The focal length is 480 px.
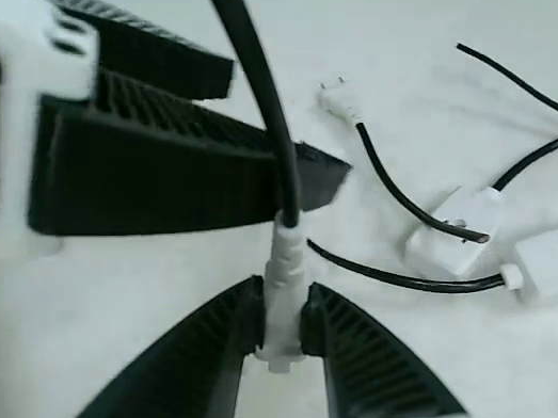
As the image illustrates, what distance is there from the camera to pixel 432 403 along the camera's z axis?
3.31 inches

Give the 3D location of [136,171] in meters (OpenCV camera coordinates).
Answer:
(-0.024, -0.006, 0.083)

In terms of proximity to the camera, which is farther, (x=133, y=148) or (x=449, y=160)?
(x=449, y=160)

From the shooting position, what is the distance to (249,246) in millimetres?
270

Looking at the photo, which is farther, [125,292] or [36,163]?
[125,292]

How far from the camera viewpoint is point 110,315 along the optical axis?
0.855ft

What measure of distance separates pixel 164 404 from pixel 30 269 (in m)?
0.239

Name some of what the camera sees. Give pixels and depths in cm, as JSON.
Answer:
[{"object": "white two-prong plug", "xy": [286, 257], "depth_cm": 11.6}]

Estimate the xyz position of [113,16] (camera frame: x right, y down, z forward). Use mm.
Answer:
(-41, -47, 121)

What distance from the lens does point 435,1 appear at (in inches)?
14.66

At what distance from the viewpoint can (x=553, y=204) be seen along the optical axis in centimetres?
24.9

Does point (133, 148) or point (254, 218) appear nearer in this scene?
point (133, 148)

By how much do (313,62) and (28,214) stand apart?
1.011 feet

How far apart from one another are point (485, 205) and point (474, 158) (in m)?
0.049

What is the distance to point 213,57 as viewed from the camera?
13.4cm

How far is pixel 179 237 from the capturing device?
283mm

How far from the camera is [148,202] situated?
0.087m

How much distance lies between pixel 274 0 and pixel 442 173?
0.764ft
